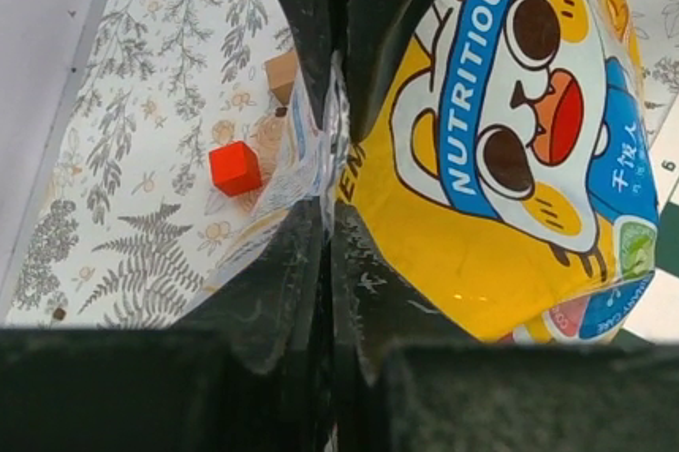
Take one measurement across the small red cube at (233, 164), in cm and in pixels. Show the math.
Real span ≈ 3.3 cm
Edge pixels: (228, 143), (240, 192)
Span in the image = √((240 - 228)² + (192 - 143)²) = 50 px
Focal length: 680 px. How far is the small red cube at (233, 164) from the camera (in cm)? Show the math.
Depth = focal length × real span / span in the image = 680 × 3.3 / 50 = 44.9 cm
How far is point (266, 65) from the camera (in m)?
0.47
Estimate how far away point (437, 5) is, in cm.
20.4
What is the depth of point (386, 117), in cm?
18.5
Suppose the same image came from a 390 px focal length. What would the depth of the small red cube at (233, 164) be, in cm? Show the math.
Depth = focal length × real span / span in the image = 390 × 3.3 / 50 = 25.7 cm
